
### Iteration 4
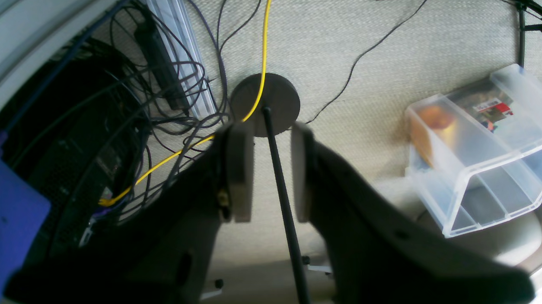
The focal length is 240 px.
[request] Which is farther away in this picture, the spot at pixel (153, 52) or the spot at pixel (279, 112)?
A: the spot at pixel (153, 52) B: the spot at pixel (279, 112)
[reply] B

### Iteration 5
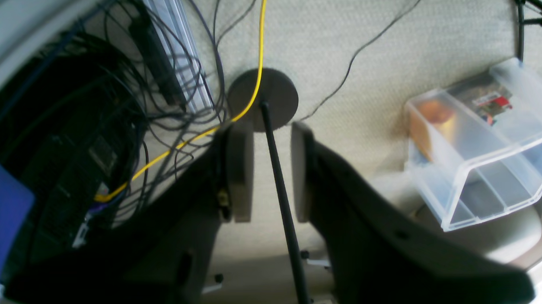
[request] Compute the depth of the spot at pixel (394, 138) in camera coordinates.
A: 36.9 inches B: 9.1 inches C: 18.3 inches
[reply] A
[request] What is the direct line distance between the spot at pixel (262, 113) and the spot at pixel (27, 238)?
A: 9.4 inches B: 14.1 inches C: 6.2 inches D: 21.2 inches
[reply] D
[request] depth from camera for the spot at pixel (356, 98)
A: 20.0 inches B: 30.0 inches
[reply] B

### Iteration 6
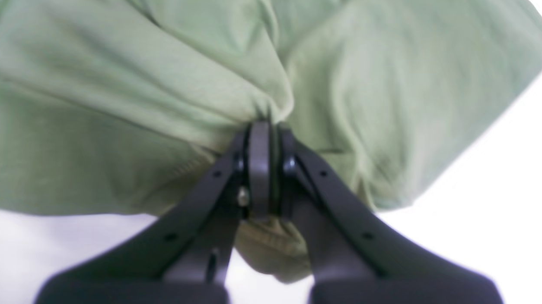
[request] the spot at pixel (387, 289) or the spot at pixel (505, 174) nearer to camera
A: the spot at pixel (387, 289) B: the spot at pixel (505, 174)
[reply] A
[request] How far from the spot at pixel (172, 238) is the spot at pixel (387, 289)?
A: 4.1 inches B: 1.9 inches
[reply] B
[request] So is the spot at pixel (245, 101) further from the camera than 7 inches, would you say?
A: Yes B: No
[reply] B
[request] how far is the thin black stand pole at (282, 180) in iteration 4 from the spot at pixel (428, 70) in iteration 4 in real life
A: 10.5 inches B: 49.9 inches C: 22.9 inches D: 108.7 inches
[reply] C
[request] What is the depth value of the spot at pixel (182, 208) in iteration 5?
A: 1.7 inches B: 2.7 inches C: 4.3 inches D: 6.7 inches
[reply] B
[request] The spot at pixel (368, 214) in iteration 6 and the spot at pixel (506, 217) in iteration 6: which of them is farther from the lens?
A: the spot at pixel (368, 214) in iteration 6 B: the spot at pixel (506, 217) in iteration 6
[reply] B
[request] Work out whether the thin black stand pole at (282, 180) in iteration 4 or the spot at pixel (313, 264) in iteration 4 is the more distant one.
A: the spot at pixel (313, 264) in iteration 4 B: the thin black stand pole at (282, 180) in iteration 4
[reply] A
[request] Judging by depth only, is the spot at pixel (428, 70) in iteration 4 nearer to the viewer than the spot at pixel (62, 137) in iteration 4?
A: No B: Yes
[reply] A
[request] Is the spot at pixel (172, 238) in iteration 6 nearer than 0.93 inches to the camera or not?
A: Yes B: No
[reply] B
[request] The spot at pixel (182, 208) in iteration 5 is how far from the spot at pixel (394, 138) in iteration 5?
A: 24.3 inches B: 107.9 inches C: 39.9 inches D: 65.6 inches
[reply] C
